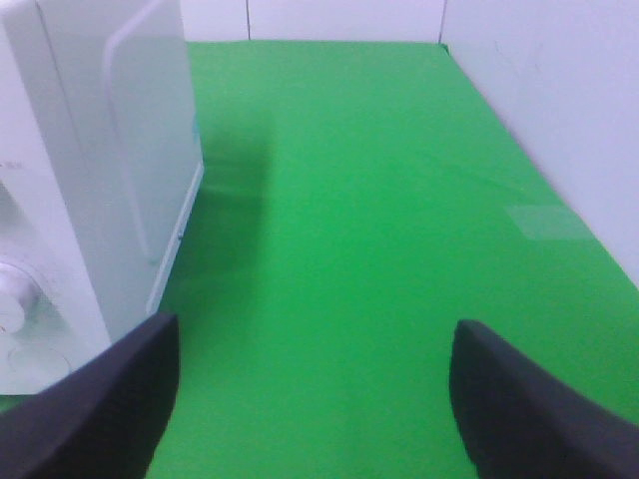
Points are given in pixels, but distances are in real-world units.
Q: Length of the straight line joining the point at (82, 44) and the point at (596, 197)?
A: 450 mm.
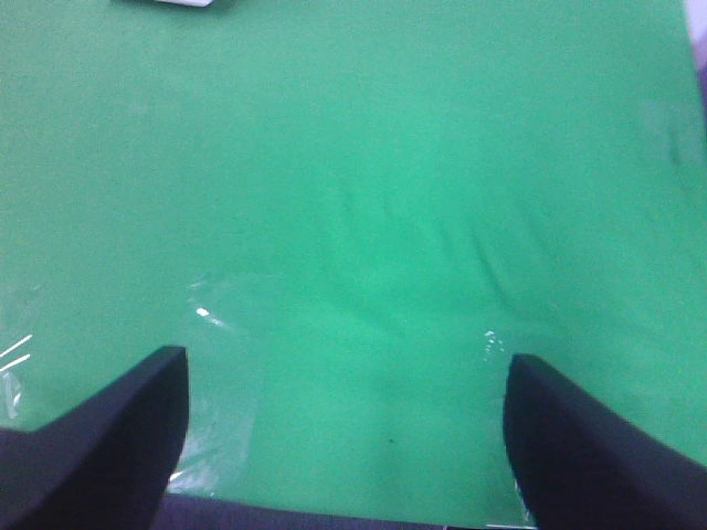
Q: Length of the straight line joining the point at (357, 83) and the point at (198, 281)?
A: 189 mm.
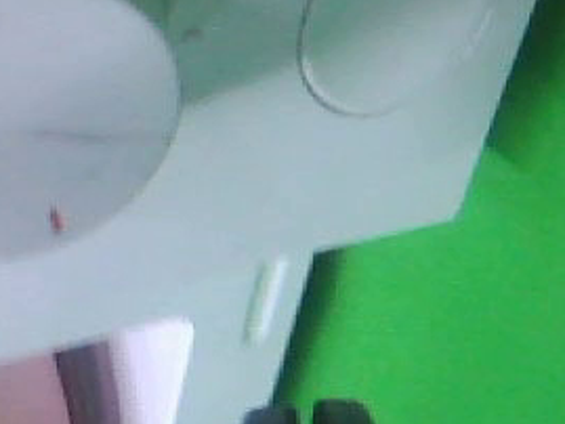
Q: Length of the straight line joining the point at (490, 416) and the point at (24, 85)?
A: 143 mm.
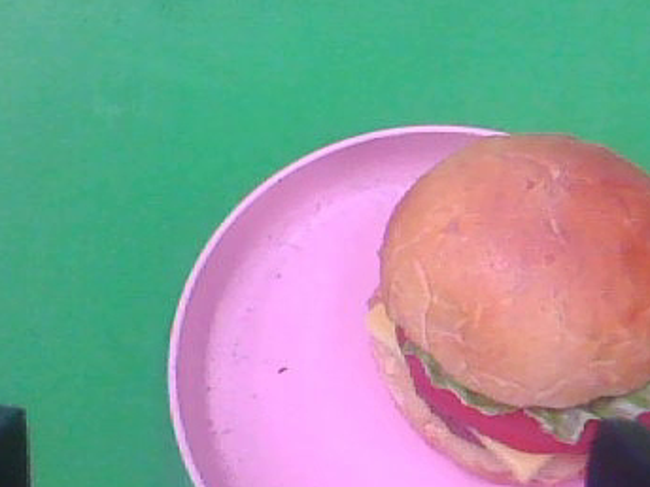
Q: Length of the straight line joining the point at (167, 323) and the point at (17, 302)?
A: 67 mm.
